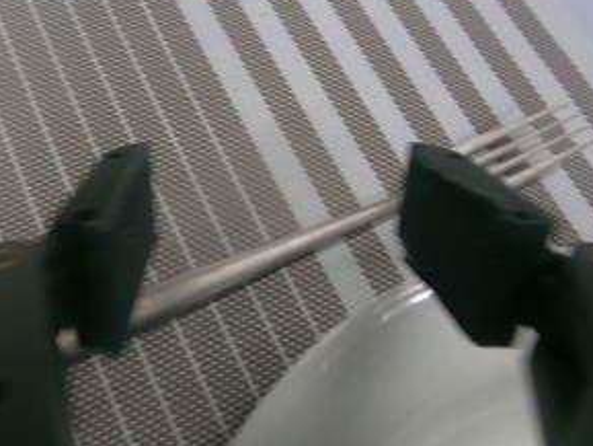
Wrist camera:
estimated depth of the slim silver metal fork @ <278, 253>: 14.7 centimetres.
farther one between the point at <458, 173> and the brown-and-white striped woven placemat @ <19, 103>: The brown-and-white striped woven placemat @ <19, 103>.
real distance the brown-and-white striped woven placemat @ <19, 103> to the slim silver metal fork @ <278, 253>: 10.3 centimetres.
